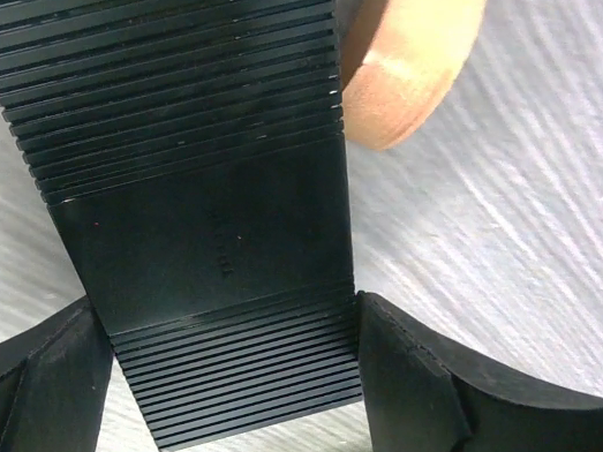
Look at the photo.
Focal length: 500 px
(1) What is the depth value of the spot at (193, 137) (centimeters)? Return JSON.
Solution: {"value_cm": 10.0}
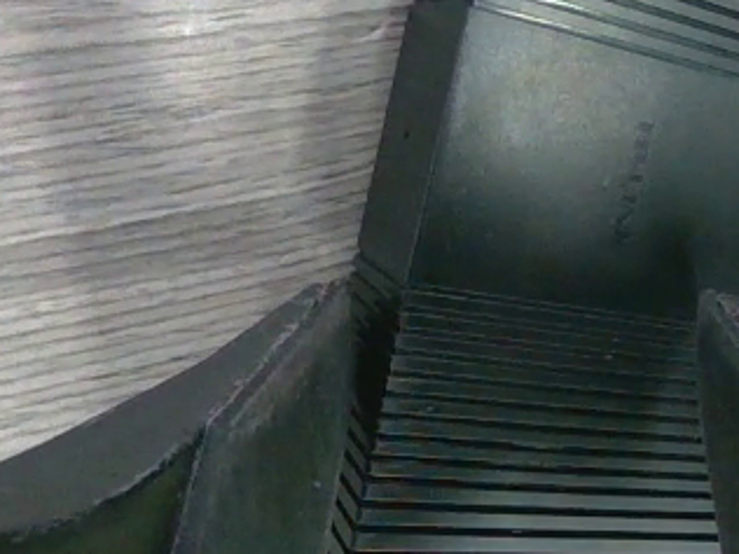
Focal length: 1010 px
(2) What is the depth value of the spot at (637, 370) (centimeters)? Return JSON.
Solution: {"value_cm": 15.3}
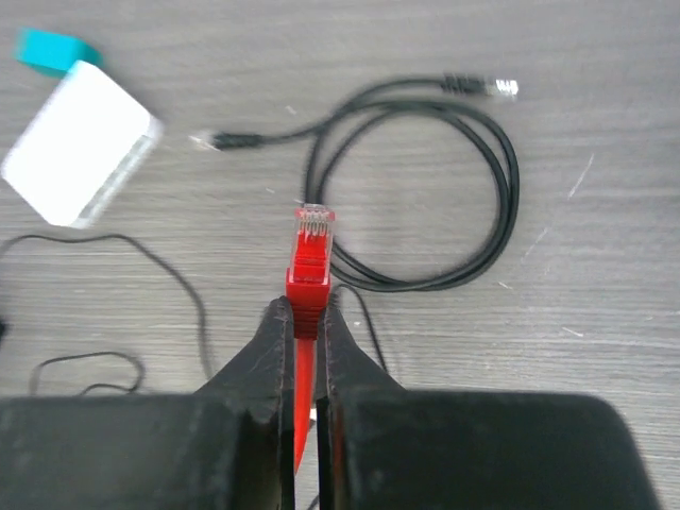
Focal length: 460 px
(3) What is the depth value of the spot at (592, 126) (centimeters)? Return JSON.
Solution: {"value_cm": 29.4}
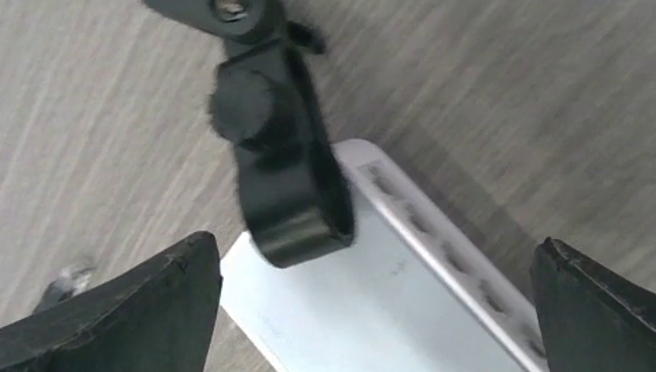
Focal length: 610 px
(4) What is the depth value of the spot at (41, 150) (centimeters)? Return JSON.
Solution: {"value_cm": 27.0}
